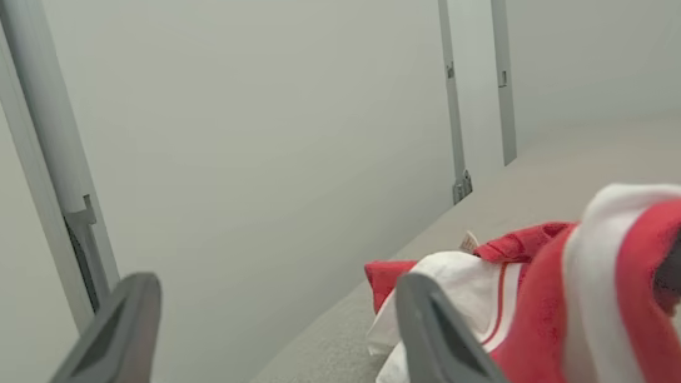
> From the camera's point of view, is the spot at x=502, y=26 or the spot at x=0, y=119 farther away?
spot at x=502, y=26
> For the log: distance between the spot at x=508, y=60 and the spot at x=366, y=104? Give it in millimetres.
358
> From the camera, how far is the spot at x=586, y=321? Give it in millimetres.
111
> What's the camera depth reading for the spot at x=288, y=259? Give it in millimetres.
990
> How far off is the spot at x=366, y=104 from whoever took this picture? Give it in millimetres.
1186
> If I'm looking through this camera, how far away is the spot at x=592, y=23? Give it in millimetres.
1229
